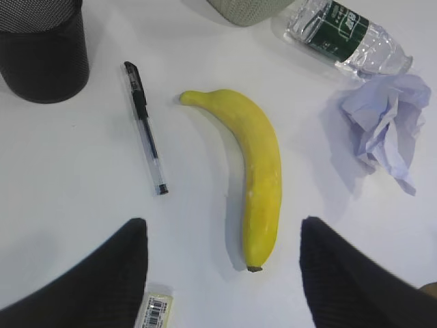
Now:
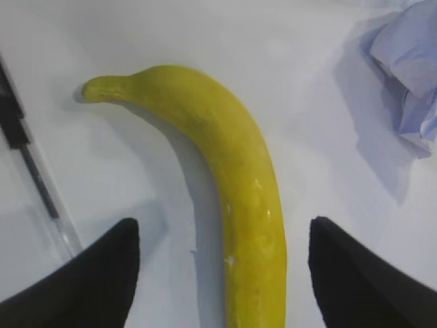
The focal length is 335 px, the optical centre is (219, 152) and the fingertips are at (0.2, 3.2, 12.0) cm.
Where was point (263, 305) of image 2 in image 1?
[266, 218]
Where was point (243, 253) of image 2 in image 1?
[258, 190]
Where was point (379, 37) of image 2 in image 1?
[348, 99]
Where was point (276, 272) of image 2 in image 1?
[276, 203]
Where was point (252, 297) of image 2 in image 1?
[260, 213]
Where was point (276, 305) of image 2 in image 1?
[273, 220]
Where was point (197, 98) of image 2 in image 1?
[243, 107]
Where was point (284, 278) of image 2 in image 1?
[279, 209]
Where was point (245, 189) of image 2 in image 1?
[263, 156]
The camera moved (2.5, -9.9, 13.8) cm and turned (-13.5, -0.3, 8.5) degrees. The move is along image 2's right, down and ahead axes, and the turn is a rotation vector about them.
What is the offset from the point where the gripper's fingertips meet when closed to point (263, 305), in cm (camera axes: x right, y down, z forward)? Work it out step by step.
Same point in image 1: (266, 218)
Lens distortion: small
Without the rotation = (266, 218) rotated by (13.5, 0.3, -8.5) degrees = (270, 131)
Disparity in y = 131 - 305 = -174 px
Pixels from centre = 131 - 152 = -21 px
Depth = (focal length · move down - pixels from centre · move ahead) / disparity = (335 · (-9.9) - (-21) · 13.8) / (-174) = (-3316.5 - (-289.8)) / (-174) = -3026.7 / (-174) = 17.4 cm
Right of the camera = (x - centre x) · depth / focal length = (263 - 219) · 17.4 / 335 = 2.3 cm
Down from the camera = (y - centre y) · depth / focal length = (305 - 152) · 17.4 / 335 = 7.9 cm
From the fingertips = (right, down, depth) - fingertips = (2.3, 7.9, 17.4) - (0.2, 3.2, 12.0) = (2.1, 4.7, 5.4) cm
Between the fingers? no
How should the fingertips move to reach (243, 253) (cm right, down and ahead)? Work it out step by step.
Same point in image 1: (258, 190)
Lens distortion: small
Without the rotation = (258, 190) rotated by (13.5, 0.3, -8.5) degrees = (259, 105)
Disparity in y = 105 - 253 = -148 px
Pixels from centre = 105 - 152 = -47 px
Depth = (focal length · move down - pixels from centre · move ahead) / disparity = (335 · (-9.9) - (-47) · 13.8) / (-148) = (-3316.5 - (-648.6)) / (-148) = -2667.9 / (-148) = 18.0 cm
Right of the camera = (x - centre x) · depth / focal length = (243 - 219) · 18.0 / 335 = 1.3 cm
Down from the camera = (y - centre y) · depth / focal length = (253 - 152) · 18.0 / 335 = 5.4 cm
From the fingertips = (right, down, depth) - fingertips = (1.3, 5.4, 18.0) - (0.2, 3.2, 12.0) = (1.1, 2.2, 6.0) cm
Between the fingers? no
